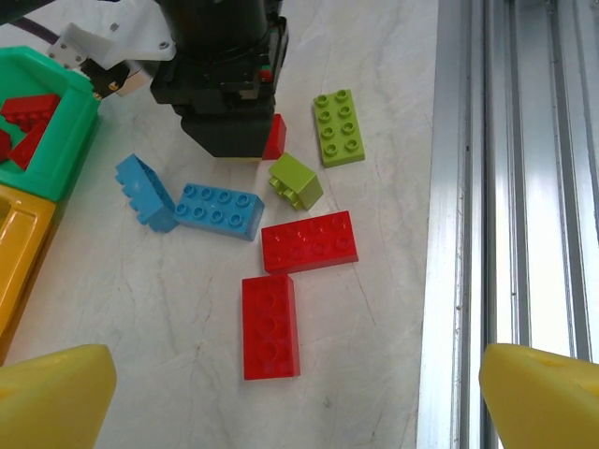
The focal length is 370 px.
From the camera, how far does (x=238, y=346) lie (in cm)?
25.6

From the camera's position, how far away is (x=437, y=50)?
1.004 ft

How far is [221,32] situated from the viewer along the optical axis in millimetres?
189

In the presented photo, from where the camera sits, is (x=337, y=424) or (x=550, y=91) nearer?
(x=337, y=424)

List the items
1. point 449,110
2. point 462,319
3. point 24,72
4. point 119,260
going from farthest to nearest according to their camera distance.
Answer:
point 24,72
point 119,260
point 449,110
point 462,319

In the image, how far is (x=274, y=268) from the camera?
25.3 centimetres

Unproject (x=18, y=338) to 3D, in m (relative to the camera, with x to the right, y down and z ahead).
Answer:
(-0.231, 0.094, 0.304)

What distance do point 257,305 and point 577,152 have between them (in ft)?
0.79

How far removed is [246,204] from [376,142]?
11.2 cm

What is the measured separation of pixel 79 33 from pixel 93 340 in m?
0.22

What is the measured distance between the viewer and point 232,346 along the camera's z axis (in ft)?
0.84

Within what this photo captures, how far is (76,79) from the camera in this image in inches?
13.18

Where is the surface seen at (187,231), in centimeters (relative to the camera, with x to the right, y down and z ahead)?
(-8.7, 0.5, 30.0)

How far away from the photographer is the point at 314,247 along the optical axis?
24.9 cm

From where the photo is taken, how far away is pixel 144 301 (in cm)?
28.7

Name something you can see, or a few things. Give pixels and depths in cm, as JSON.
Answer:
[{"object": "red legos", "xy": [271, 325], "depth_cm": 23.4}, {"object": "aluminium rail", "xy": [469, 234], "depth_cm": 25.0}]

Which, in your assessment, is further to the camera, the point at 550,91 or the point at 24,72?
the point at 24,72
